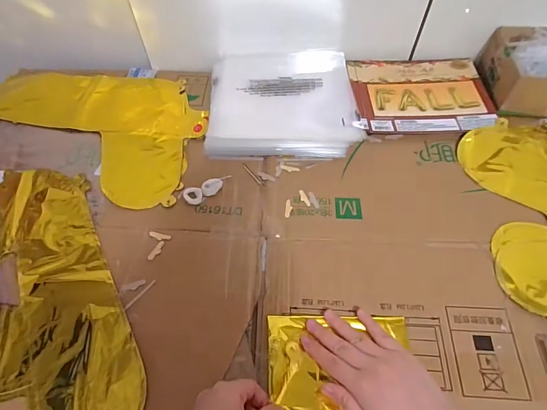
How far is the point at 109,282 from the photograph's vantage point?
17.03 inches

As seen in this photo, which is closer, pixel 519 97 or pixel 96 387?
pixel 96 387

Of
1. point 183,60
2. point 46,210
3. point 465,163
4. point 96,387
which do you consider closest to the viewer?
point 96,387

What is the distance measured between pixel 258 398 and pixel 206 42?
22.29 inches

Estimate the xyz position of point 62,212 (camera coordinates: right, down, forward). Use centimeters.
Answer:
(-28.3, 1.1, 47.9)

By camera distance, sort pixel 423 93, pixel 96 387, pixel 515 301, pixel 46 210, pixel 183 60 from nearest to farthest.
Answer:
pixel 96 387, pixel 515 301, pixel 46 210, pixel 423 93, pixel 183 60

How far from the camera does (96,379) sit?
1.228 feet

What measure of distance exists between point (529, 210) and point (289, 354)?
1.183ft

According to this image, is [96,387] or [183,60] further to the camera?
[183,60]

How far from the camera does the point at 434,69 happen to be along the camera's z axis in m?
0.632

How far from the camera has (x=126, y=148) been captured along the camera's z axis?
1.794ft

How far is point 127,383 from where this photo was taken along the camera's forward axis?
1.221ft

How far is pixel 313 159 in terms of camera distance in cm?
53.7

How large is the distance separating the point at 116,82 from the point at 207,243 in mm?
378

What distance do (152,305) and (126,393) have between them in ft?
0.302

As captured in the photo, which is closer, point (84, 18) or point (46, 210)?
point (46, 210)

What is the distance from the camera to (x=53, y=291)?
42.7 cm

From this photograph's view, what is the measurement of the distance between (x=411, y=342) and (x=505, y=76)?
1.408ft

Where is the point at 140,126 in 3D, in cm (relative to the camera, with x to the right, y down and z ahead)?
(-21.1, -12.5, 57.2)

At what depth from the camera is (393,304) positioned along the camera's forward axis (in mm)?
426

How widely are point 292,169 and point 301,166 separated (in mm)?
13

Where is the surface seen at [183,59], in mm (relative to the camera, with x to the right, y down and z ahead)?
(-167, -269, 668)

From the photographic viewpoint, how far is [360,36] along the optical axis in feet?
2.094
